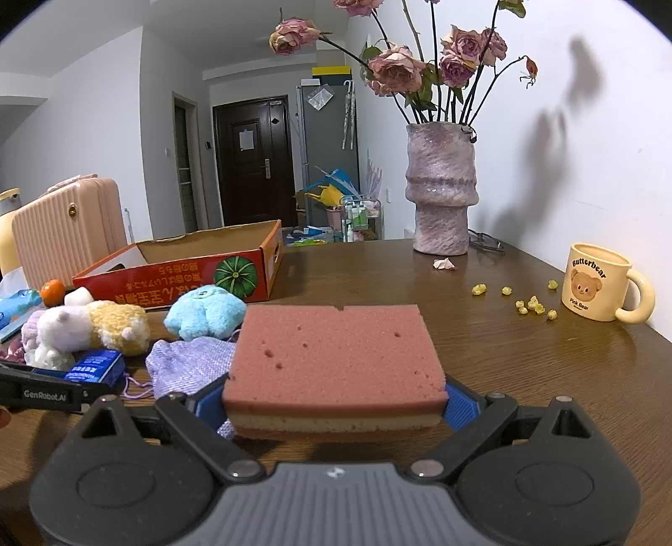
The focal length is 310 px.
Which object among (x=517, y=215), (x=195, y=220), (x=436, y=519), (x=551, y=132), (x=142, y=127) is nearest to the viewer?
(x=436, y=519)

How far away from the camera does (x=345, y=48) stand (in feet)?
8.56

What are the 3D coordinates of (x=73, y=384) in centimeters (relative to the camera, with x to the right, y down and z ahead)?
(-18.3, 5.7, 15.4)

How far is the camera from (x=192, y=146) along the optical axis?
3423mm

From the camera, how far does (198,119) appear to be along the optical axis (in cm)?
344.5

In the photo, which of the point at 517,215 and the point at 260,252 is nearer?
the point at 260,252

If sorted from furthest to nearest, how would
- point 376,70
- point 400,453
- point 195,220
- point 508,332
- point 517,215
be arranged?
point 195,220, point 517,215, point 376,70, point 508,332, point 400,453

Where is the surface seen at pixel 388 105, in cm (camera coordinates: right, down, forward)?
(28.8, -111.2, 148.9)

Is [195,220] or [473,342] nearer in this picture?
[473,342]

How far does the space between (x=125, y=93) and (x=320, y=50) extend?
223.6 cm

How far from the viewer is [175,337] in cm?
32.2

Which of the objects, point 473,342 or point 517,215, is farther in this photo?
point 517,215

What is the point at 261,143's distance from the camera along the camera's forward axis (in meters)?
4.17

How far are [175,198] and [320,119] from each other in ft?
5.78

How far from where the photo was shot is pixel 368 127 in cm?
209.2

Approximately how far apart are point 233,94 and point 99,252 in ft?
14.95

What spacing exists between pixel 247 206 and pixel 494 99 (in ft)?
14.74

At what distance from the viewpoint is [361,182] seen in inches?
107.79

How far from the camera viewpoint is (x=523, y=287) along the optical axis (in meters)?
0.39

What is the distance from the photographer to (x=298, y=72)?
3682mm

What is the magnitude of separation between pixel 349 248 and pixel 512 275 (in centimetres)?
31.3

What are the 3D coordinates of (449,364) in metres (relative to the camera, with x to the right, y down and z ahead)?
(0.096, 0.052, 0.253)

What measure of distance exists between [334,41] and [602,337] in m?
3.90
